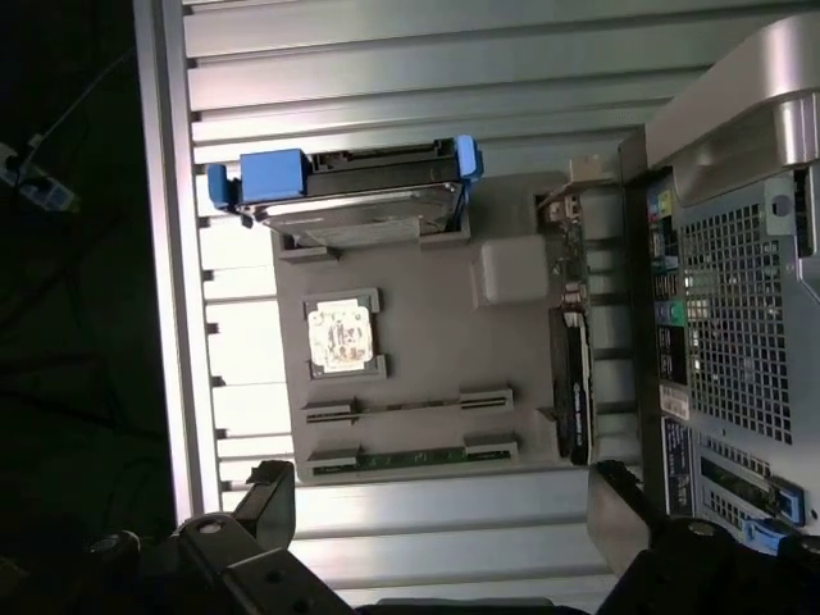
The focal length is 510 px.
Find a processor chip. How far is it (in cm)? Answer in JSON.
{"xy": [340, 332], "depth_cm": 34.6}
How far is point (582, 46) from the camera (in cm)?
36.2
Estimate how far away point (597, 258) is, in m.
0.365
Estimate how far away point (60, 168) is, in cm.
124.4
